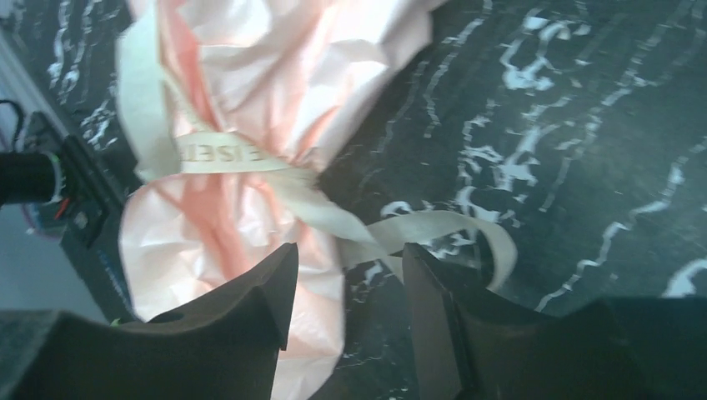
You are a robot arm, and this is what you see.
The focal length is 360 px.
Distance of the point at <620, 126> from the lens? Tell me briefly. The distance from the camera to the point at <620, 126> is 0.182 m.
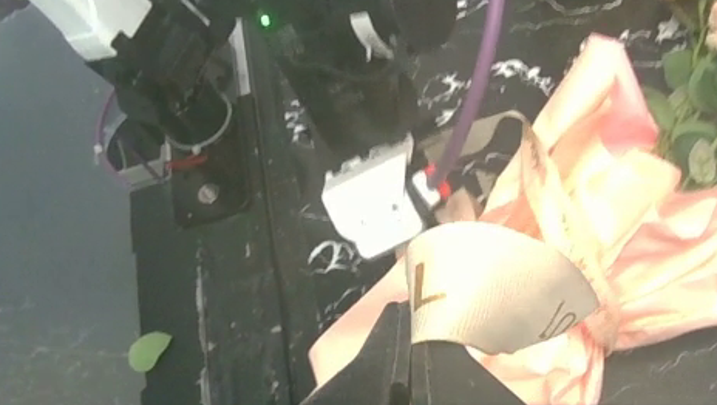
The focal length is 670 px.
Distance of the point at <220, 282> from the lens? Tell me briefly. The distance from the camera to the point at <220, 282> is 0.565 m.
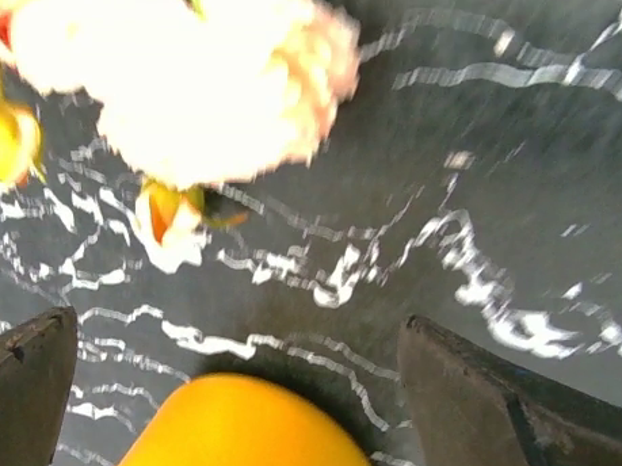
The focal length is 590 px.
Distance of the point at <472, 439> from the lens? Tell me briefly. The distance from the camera to the point at <472, 439> is 0.107 m.
